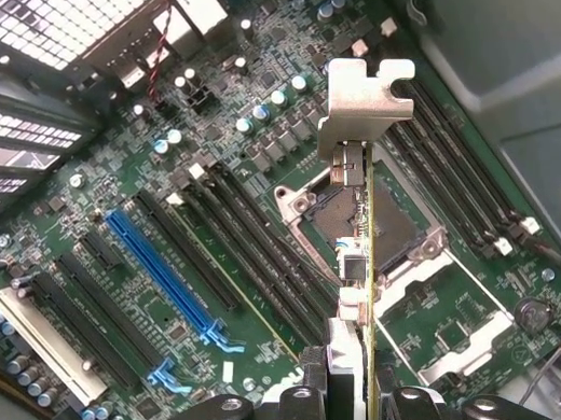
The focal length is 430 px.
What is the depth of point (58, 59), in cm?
20.6
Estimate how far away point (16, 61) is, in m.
0.187
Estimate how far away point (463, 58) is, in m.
0.233
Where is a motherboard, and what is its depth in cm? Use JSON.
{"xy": [170, 271], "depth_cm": 26.1}
